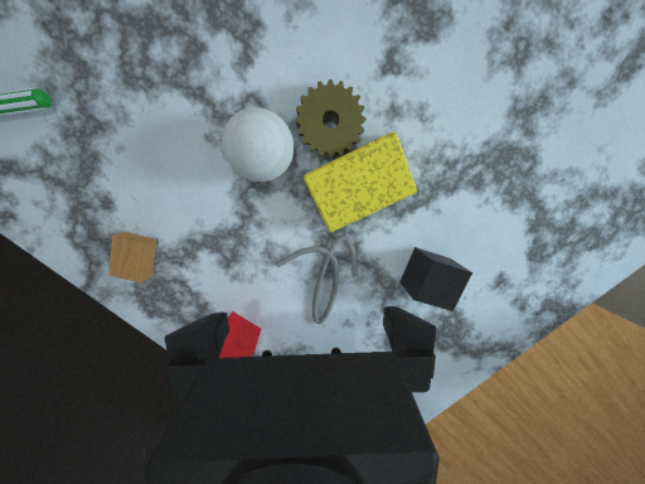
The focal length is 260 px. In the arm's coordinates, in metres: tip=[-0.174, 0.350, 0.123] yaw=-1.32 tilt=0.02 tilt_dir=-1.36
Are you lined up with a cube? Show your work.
Cube: at (239, 337)
Spot straight below the gripper: (307, 265)
Offset right in the image ≈ -0.070 m
Offset up in the image ≈ -0.061 m
Image right, in the arm's axes = (cos(yaw), sin(yaw)) = (cos(-1.32), sin(-1.32)) = (0.248, -0.969)
Image up, in the arm's axes = (-sin(yaw), cos(yaw)) = (0.969, 0.248)
Move = offset right * image right + offset up * image up = -0.070 * (0.248, -0.969) + (-0.061) * (0.969, 0.248) = (-0.076, 0.053) m
Target = tip + move = (-0.174, 0.350) + (-0.076, 0.053) = (-0.250, 0.403) m
Distance to move = sqrt((-0.076)^2 + 0.053^2) = 0.093 m
Lined up (within 0.02 m)? 0.093 >= 0.02, so no
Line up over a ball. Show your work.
Ball: at (257, 144)
Spot straight below the gripper: (307, 265)
Offset right in the image ≈ -0.031 m
Offset up in the image ≈ 0.116 m
Image right, in the arm's axes = (cos(yaw), sin(yaw)) = (cos(-1.32), sin(-1.32)) = (0.248, -0.969)
Image up, in the arm's axes = (-sin(yaw), cos(yaw)) = (0.969, 0.248)
Move = offset right * image right + offset up * image up = -0.031 * (0.248, -0.969) + 0.116 * (0.969, 0.248) = (0.105, 0.059) m
Target = tip + move = (-0.174, 0.350) + (0.105, 0.059) = (-0.069, 0.409) m
Distance to move = sqrt(0.105^2 + 0.059^2) = 0.120 m
Lined up to begin with (within 0.02 m)? 0.120 >= 0.02, so no
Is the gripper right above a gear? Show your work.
Gear: at (330, 103)
Spot straight below the gripper: (307, 265)
Offset right in the image ≈ 0.026 m
Offset up in the image ≈ 0.149 m
Image right, in the arm's axes = (cos(yaw), sin(yaw)) = (cos(-1.32), sin(-1.32)) = (0.248, -0.969)
Image up, in the arm's axes = (-sin(yaw), cos(yaw)) = (0.969, 0.248)
Move = offset right * image right + offset up * image up = 0.026 * (0.248, -0.969) + 0.149 * (0.969, 0.248) = (0.151, 0.012) m
Target = tip + move = (-0.174, 0.350) + (0.151, 0.012) = (-0.023, 0.362) m
Distance to move = sqrt(0.151^2 + 0.012^2) = 0.151 m
Lined up (within 0.02 m)? 0.151 >= 0.02, so no
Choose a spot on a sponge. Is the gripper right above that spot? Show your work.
Sponge: at (360, 182)
Spot straight below the gripper: (307, 265)
Offset right in the image ≈ 0.050 m
Offset up in the image ≈ 0.085 m
Image right, in the arm's axes = (cos(yaw), sin(yaw)) = (cos(-1.32), sin(-1.32)) = (0.248, -0.969)
Image up, in the arm's axes = (-sin(yaw), cos(yaw)) = (0.969, 0.248)
Move = offset right * image right + offset up * image up = 0.050 * (0.248, -0.969) + 0.085 * (0.969, 0.248) = (0.095, -0.027) m
Target = tip + move = (-0.174, 0.350) + (0.095, -0.027) = (-0.079, 0.323) m
Distance to move = sqrt(0.095^2 + (-0.027)^2) = 0.099 m
Lined up (within 0.02 m)? 0.099 >= 0.02, so no
